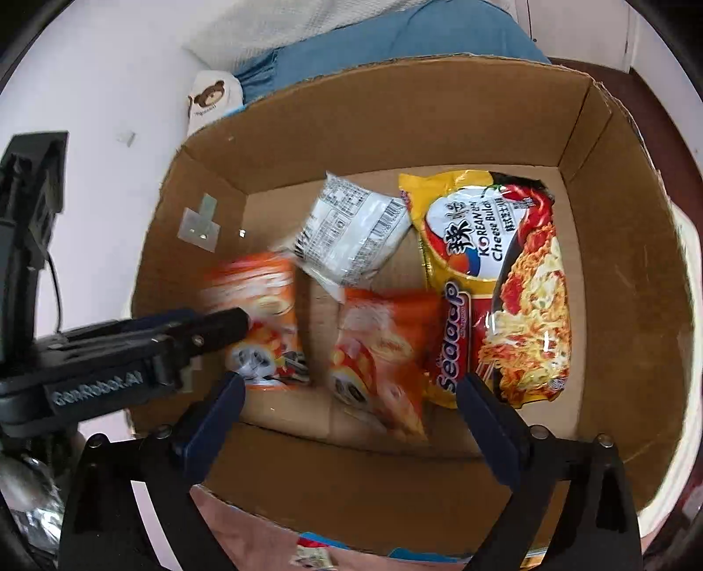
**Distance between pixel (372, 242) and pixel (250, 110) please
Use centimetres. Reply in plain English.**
Roughly 14.0 centimetres.

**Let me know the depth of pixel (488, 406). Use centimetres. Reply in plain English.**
7.9 centimetres, roughly.

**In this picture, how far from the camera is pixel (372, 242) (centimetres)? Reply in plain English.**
Approximately 19.8 centimetres.

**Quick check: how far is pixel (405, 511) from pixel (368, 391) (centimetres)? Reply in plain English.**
I get 7.8 centimetres.

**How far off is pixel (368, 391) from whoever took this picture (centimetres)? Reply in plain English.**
Maybe 16.0 centimetres.

